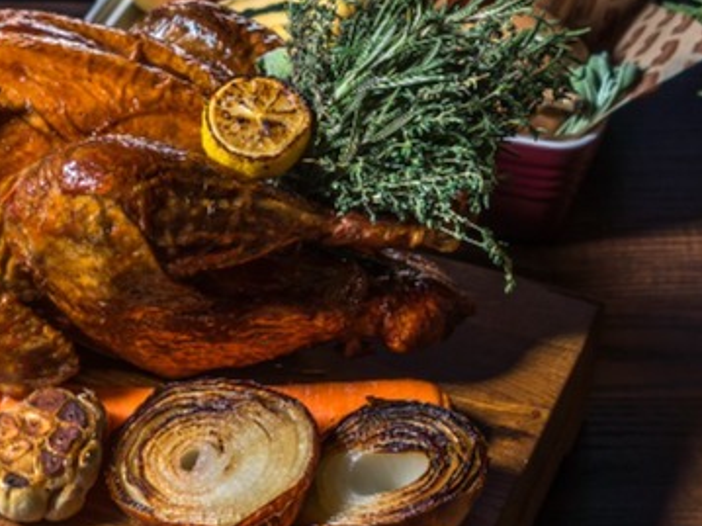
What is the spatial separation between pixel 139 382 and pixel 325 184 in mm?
288

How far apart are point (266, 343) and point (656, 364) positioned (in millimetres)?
579

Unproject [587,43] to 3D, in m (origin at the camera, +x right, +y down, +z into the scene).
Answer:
(0.31, -0.29, 2.37)

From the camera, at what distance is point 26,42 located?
1.76 meters

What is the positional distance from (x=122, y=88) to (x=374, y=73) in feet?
0.85

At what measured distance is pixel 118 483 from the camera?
1634 mm

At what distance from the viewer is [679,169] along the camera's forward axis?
98.0 inches

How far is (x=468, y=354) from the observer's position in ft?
6.34

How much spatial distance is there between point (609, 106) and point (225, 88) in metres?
0.62

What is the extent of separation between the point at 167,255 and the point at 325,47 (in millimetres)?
318

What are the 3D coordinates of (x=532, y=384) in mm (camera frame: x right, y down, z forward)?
(191, 129, 1899)

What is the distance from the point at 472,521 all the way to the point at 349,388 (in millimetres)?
200

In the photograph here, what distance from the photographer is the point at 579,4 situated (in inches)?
93.3

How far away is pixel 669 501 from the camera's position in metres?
1.97

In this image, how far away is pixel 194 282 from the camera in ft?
5.67

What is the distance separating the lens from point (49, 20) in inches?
71.7

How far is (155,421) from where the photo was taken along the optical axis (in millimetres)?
1668

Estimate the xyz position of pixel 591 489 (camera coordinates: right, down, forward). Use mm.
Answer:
(262, 250, 1980)
